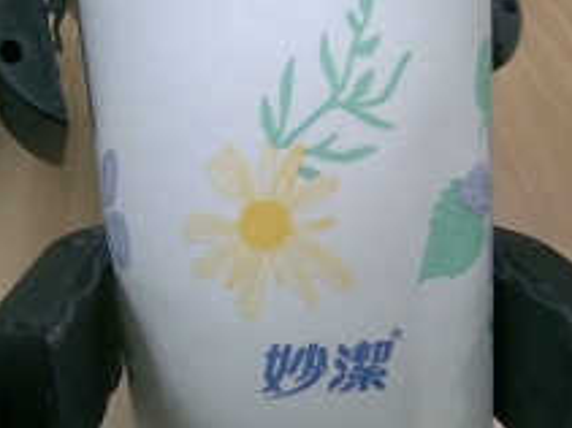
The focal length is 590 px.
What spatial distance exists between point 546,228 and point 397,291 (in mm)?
178

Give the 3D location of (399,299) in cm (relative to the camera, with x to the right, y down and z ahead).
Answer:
(1.4, 1.1, 7.5)

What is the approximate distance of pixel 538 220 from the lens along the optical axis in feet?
0.767

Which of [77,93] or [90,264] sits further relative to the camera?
[77,93]

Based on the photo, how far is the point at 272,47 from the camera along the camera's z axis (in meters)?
0.069

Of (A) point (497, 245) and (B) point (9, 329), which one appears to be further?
(A) point (497, 245)

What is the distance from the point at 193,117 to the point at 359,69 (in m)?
0.020

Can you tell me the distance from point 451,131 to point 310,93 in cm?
1.9

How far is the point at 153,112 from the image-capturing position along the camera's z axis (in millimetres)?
73

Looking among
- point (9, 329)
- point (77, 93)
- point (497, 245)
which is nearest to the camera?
point (9, 329)

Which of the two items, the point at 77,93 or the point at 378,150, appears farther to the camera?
the point at 77,93

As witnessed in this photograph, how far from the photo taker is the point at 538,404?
0.079 meters

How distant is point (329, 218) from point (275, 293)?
1.2 centimetres

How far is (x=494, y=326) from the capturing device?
0.289 feet

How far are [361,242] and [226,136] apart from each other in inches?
0.82

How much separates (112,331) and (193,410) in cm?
1.7

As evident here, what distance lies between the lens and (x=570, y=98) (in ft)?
0.901

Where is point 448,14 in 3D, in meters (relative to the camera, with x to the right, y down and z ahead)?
(0.020, -0.024, 0.074)

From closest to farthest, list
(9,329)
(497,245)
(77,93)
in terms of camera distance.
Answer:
(9,329) → (497,245) → (77,93)

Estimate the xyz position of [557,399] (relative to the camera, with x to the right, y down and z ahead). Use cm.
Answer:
(3.4, 2.3, 7.5)

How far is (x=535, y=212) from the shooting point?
23.7cm

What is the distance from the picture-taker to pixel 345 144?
71 millimetres

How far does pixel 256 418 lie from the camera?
0.246ft
